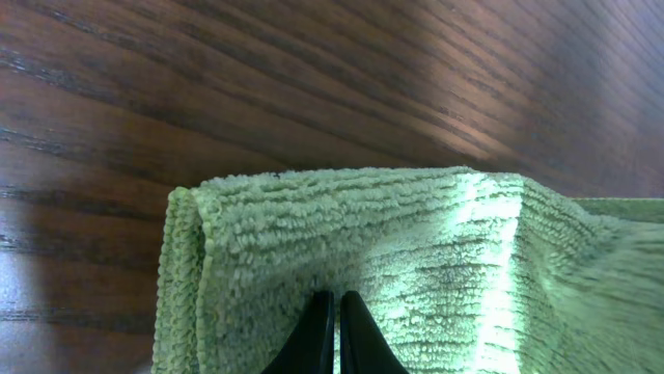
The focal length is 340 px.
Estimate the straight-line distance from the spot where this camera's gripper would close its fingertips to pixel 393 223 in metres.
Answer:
0.029

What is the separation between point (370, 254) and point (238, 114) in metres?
0.052

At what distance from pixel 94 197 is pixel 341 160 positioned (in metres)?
0.060

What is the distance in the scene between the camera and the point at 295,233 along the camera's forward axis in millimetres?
82

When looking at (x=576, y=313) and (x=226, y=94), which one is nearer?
(x=226, y=94)

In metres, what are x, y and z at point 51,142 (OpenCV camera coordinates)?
(-0.054, -0.009, 0.064)

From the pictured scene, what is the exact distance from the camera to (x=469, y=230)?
11.4cm

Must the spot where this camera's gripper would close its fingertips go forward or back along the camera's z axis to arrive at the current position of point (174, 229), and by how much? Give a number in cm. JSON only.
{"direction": "back", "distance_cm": 2.0}

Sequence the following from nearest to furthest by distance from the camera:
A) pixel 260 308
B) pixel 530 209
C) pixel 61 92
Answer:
pixel 61 92 < pixel 260 308 < pixel 530 209

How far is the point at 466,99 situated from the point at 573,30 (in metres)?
0.071

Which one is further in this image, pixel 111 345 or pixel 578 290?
pixel 578 290

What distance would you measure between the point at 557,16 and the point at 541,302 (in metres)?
0.116

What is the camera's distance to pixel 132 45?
67 millimetres

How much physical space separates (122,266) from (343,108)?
0.066 meters

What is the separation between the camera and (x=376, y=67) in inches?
3.80

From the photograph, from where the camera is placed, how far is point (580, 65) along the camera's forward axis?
0.151 meters

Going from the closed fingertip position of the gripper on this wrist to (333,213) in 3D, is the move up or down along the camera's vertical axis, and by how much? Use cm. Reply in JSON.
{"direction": "up", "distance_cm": 2.7}

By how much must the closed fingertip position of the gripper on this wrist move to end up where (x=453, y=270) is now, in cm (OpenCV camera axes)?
(4.1, -0.6, 1.8)

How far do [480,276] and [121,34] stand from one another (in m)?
0.125

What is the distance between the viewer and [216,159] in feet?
0.261

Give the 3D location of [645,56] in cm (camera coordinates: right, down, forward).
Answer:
(17.0, -7.1, 18.2)

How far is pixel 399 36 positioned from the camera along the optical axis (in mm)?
99

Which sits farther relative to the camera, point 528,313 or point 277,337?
point 528,313

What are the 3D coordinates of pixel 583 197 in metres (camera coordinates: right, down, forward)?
(0.135, 0.006, 0.180)

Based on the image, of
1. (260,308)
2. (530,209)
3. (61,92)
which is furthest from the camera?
(530,209)

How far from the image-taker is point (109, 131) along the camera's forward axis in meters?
0.068

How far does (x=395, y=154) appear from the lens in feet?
0.350
